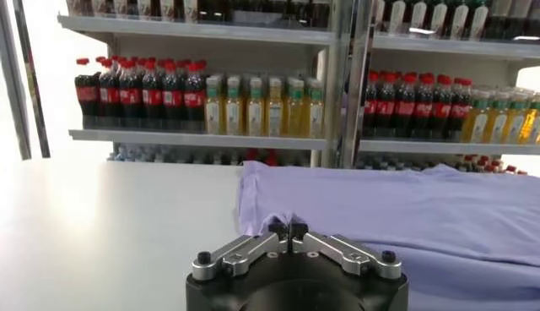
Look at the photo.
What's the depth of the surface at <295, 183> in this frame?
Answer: 0.405 m
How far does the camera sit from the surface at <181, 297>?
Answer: 0.198 m
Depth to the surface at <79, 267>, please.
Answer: 0.221 m
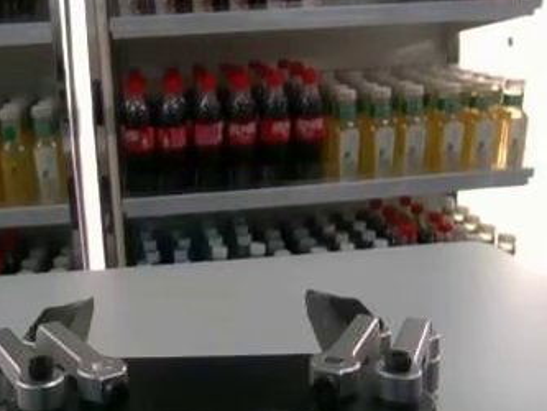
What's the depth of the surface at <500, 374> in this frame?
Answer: 0.416 m
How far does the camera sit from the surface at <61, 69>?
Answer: 0.907 m
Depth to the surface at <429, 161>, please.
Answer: 1.224 m
